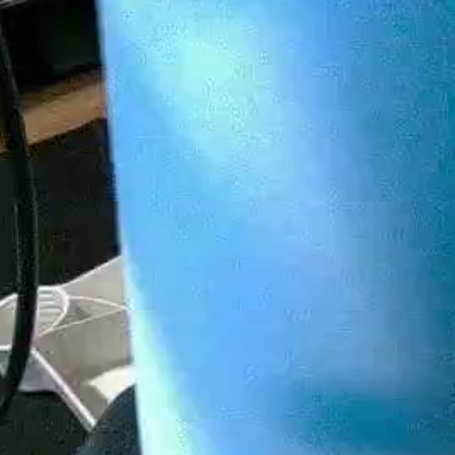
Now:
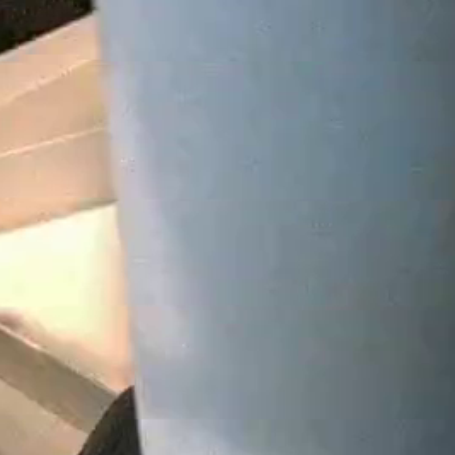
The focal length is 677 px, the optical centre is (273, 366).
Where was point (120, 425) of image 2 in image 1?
on the gripper
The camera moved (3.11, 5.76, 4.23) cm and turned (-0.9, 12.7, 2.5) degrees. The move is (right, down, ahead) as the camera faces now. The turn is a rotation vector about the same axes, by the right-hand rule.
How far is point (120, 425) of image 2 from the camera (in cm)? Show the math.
Same point in image 1: it moves with the camera, so can't triangulate
Depth by eye ~ 8.8 cm
